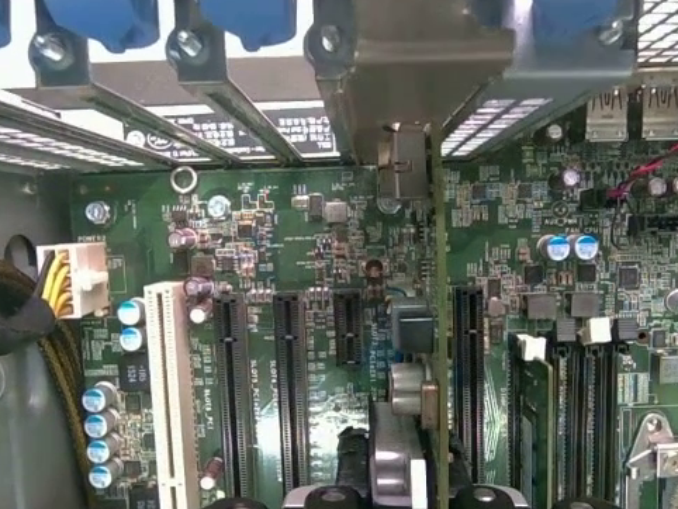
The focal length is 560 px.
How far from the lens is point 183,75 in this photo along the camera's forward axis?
0.08 metres

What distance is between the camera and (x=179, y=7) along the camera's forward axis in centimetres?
8.0

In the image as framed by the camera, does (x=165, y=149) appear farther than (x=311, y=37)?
Yes

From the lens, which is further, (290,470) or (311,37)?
(290,470)

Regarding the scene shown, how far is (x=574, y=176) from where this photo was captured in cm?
17.6

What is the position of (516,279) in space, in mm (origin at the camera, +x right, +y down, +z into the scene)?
(62, 9, 189)

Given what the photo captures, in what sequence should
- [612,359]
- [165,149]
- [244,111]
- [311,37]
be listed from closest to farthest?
[311,37]
[244,111]
[165,149]
[612,359]

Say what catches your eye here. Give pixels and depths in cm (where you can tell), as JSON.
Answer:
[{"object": "gpu", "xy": [436, 342]}, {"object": "motherboard", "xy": [623, 301], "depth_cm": 18.8}]

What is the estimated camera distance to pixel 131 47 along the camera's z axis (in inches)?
3.12

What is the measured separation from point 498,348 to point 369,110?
0.11m

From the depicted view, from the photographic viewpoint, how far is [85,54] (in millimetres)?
84

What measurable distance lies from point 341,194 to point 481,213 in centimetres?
4.9

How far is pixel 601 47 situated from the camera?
0.261 ft

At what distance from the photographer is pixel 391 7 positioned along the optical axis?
0.262 ft

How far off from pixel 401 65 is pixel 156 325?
131 millimetres

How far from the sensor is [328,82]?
89 mm

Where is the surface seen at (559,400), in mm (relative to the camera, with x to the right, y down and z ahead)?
(78, 51, 189)

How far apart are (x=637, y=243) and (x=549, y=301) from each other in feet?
0.12
